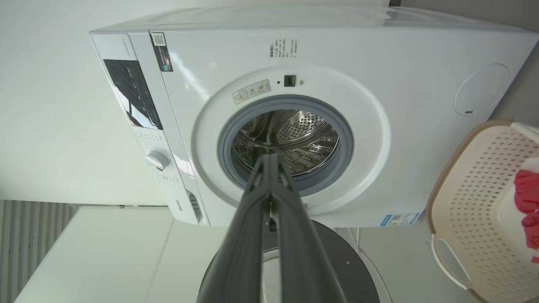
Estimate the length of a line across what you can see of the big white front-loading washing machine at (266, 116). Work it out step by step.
Physical size ≈ 82.2 cm
Opposite edges: (125, 116), (489, 116)
Size in pixels = 489 - 125 = 364 px
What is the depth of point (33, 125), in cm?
118.0
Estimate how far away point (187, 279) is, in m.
1.18
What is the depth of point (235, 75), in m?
0.39
